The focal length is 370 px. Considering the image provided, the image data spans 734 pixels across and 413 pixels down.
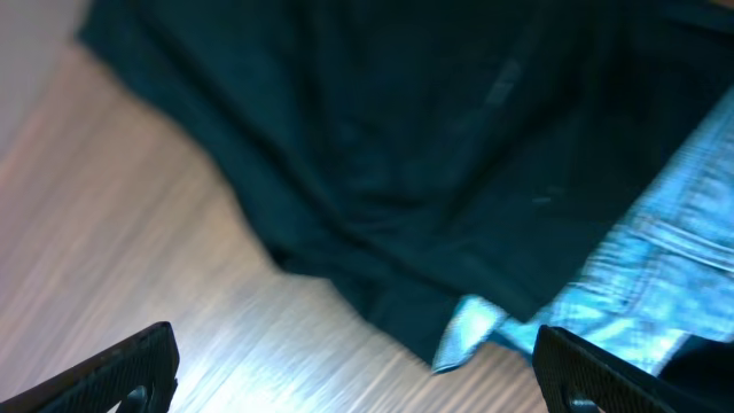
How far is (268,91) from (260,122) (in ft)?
0.069

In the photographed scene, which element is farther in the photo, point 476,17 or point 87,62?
point 87,62

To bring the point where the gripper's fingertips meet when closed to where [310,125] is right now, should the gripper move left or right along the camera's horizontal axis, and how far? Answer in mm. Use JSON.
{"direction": "left", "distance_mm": 34}

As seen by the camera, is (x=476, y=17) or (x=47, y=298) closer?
(x=476, y=17)

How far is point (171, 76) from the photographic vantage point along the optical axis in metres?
0.286

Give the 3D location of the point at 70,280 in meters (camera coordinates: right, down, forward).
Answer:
(-0.320, 0.082, 0.402)

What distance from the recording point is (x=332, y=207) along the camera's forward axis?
23.4cm

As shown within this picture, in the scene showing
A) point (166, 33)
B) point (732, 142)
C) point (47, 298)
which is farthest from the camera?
point (47, 298)

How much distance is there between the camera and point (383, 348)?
11.71 inches

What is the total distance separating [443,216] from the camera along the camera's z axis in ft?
0.693

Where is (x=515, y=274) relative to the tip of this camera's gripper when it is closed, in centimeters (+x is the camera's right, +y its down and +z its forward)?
(8.0, 0.2, 10.1)

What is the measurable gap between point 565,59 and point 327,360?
27.4 cm

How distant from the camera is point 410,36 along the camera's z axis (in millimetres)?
222

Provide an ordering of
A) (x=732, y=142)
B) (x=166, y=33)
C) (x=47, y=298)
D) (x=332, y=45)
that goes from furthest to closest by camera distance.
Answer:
(x=47, y=298) > (x=166, y=33) > (x=332, y=45) > (x=732, y=142)

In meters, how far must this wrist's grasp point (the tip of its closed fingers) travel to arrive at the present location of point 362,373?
0.229

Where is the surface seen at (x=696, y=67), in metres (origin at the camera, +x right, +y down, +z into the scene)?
(0.161, -0.067, 0.178)

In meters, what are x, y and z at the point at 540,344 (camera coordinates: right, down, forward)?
(0.044, 0.035, 0.092)

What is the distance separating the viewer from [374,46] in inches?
8.96

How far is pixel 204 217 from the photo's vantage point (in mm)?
357

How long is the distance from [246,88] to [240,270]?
0.552 feet

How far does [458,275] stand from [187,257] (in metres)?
0.271

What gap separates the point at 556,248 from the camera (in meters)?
0.193

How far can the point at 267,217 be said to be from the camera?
0.842 feet

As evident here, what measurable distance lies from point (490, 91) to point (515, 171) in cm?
4.8

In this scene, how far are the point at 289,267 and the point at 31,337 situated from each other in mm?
339

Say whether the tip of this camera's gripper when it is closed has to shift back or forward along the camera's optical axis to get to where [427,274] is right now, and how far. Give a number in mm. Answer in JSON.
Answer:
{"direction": "forward", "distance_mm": 120}

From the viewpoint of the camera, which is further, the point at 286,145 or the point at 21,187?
the point at 21,187
